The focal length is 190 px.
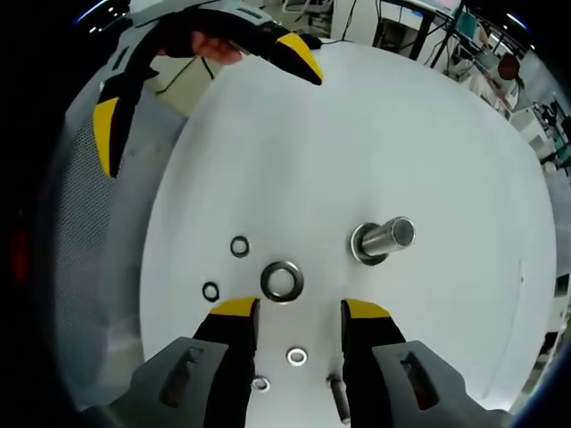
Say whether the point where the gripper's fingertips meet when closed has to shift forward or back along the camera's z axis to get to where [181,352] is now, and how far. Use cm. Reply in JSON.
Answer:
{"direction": "back", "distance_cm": 7.5}

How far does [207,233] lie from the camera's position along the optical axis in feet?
0.545

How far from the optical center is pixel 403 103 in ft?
0.676

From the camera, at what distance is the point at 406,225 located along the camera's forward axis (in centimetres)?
9.4

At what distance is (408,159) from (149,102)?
0.321m

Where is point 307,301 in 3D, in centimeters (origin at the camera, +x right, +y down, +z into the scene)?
(1.2, 7.0, 14.7)

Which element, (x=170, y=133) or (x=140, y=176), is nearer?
(x=140, y=176)

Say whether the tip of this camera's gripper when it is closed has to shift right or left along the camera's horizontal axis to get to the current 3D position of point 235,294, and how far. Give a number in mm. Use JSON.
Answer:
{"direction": "left", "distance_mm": 54}

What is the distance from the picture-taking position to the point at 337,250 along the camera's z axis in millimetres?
157

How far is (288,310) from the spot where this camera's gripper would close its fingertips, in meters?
0.026

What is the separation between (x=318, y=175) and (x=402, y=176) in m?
0.093

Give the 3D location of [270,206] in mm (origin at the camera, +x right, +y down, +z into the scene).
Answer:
(-20, -11, 170)

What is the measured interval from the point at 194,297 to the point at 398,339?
6.53 inches

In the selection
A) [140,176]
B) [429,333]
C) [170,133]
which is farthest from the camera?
[170,133]

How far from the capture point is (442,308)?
0.136 meters

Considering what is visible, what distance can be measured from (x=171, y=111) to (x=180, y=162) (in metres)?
0.085

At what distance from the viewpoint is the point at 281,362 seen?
13.2cm

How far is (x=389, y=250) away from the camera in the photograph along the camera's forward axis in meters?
0.105

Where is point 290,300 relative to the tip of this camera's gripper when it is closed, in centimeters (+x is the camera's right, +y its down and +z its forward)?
(-0.6, 0.7, 2.1)

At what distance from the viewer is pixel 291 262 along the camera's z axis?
15.6 cm

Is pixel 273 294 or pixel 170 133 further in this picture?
pixel 170 133

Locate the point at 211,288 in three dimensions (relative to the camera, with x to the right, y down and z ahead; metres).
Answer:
(-0.074, 0.063, 0.152)

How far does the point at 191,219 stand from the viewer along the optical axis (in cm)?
17.1

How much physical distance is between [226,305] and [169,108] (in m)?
0.252

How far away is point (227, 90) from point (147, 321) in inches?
12.75

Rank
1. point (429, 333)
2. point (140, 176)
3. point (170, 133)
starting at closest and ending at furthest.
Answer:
1. point (429, 333)
2. point (140, 176)
3. point (170, 133)
